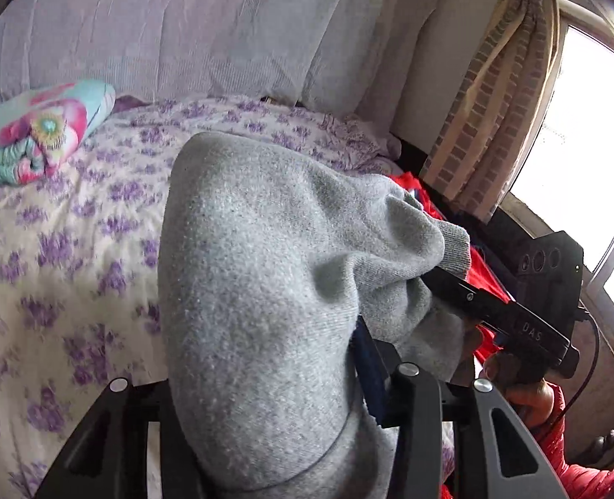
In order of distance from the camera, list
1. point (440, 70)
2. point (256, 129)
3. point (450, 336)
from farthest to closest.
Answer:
point (440, 70), point (256, 129), point (450, 336)

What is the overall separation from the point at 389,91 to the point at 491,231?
66.4 centimetres

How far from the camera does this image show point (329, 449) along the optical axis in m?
0.063

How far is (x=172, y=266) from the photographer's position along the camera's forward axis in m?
0.078

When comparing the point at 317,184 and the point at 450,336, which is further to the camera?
the point at 450,336

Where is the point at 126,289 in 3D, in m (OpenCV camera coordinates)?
(-0.188, 0.041, 0.219)

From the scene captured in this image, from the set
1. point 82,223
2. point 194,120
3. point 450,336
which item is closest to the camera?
point 450,336

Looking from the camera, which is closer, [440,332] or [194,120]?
[440,332]

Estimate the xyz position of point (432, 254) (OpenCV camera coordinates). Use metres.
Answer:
(0.070, 0.003, 0.132)

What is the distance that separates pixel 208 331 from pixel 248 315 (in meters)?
0.013

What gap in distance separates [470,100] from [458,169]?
0.777 feet

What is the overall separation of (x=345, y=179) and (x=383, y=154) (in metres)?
0.823

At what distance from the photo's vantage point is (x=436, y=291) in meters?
0.166

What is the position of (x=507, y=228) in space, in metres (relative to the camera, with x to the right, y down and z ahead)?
(0.716, -0.079, 0.715)

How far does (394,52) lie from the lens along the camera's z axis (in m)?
0.755

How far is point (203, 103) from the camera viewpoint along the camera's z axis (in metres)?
0.611

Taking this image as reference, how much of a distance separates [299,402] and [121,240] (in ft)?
1.020

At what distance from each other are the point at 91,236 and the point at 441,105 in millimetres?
1130

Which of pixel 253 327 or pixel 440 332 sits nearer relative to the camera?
pixel 253 327

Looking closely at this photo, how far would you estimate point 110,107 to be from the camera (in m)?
0.484

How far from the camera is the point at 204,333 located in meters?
0.067

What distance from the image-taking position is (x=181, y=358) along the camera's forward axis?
63mm

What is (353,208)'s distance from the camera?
0.421 ft
